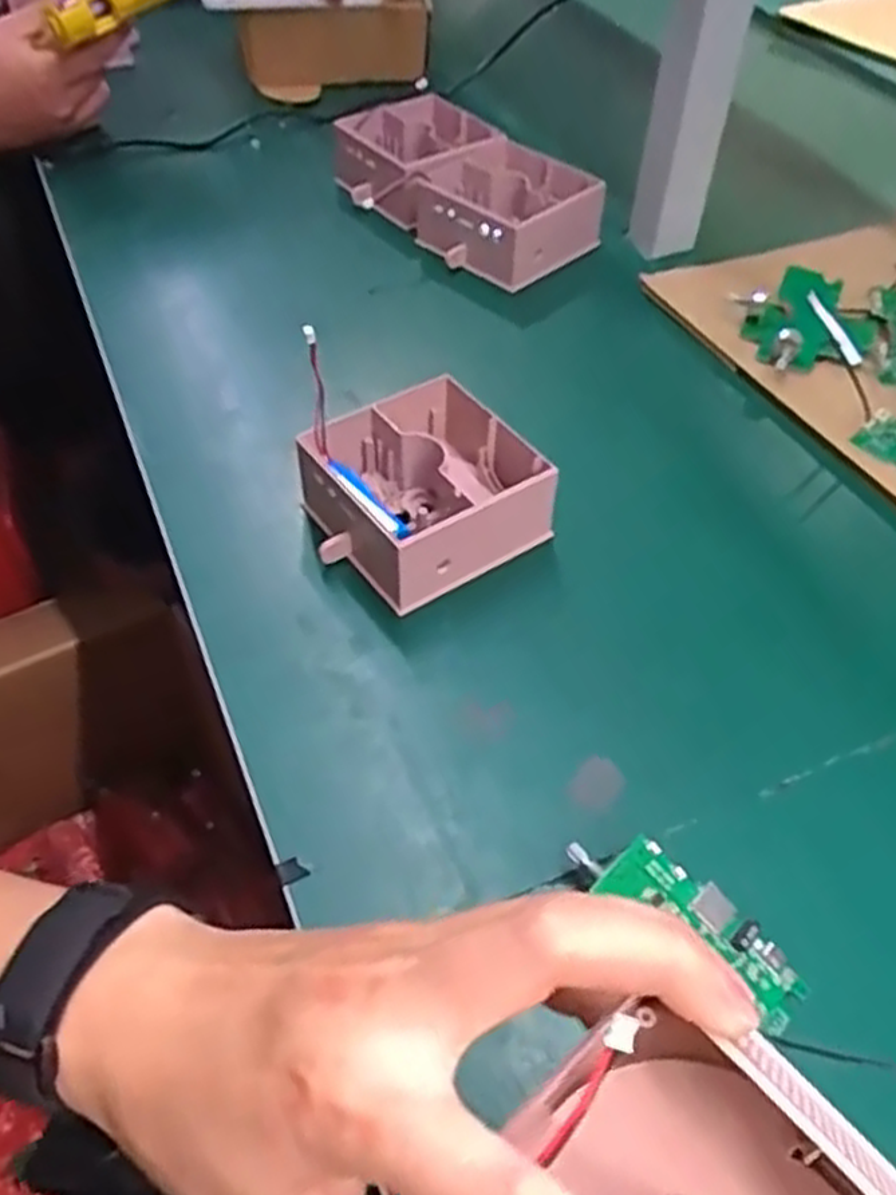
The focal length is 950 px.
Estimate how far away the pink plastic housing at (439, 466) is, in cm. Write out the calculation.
Edges: (318, 559), (534, 447)
Actual span ≈ 13.1 cm
Span in the image = √((534 - 318)² + (559 - 447)²) = 243 px
Distance = focal length × actual span / span in the image = 950 × 13.1 / 243 = 51.2 cm
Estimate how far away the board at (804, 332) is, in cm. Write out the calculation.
Edges: (741, 325), (878, 325)
Actual span ≈ 9.1 cm
Span in the image = 878 - 741 = 137 px
Distance = focal length × actual span / span in the image = 950 × 9.1 / 137 = 63.1 cm
